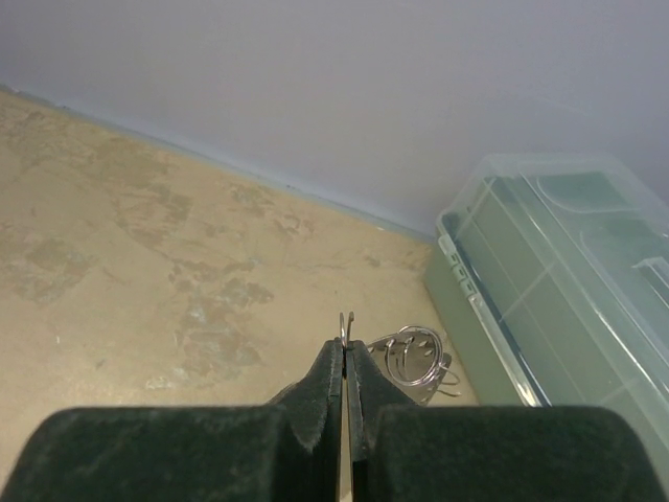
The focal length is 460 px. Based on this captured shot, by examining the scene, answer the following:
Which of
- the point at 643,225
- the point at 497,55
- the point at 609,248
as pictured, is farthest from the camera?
the point at 497,55

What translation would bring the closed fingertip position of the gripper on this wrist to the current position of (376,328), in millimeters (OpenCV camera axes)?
(48, 67, 404)

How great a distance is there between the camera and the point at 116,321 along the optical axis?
49.7 cm

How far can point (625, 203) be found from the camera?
452mm

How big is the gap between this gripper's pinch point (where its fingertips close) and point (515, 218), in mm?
339

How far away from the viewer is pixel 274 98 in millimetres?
627

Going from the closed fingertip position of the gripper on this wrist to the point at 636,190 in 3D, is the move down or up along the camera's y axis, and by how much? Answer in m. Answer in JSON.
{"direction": "up", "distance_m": 0.093}

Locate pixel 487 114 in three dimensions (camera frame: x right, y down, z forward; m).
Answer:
(0.188, -0.167, 0.552)

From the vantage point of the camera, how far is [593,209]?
43.3cm

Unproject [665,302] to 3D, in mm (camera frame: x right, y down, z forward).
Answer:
(274, 43, 362)

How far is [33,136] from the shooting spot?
0.67m

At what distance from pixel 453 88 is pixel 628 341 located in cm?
34.9

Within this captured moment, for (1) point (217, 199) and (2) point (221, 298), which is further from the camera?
(1) point (217, 199)

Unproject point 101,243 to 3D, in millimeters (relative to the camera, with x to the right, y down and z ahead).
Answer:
(-283, -9, 562)

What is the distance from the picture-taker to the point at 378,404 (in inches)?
3.45

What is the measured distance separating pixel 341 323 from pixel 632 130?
406mm

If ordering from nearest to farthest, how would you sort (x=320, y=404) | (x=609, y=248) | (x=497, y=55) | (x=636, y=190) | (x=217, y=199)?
1. (x=320, y=404)
2. (x=609, y=248)
3. (x=636, y=190)
4. (x=497, y=55)
5. (x=217, y=199)

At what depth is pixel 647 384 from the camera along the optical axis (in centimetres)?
31.0

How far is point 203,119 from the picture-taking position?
2.253ft

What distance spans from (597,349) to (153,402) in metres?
0.40

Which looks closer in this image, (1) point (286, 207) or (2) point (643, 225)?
(2) point (643, 225)

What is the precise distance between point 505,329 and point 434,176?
0.875 ft

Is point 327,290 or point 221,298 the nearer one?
point 221,298

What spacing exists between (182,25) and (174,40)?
28 millimetres

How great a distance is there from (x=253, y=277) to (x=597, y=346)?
15.04 inches

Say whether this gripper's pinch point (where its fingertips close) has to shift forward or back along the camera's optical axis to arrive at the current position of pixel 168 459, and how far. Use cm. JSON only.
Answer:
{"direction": "back", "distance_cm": 11.6}

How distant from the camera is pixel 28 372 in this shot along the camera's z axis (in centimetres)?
44.4
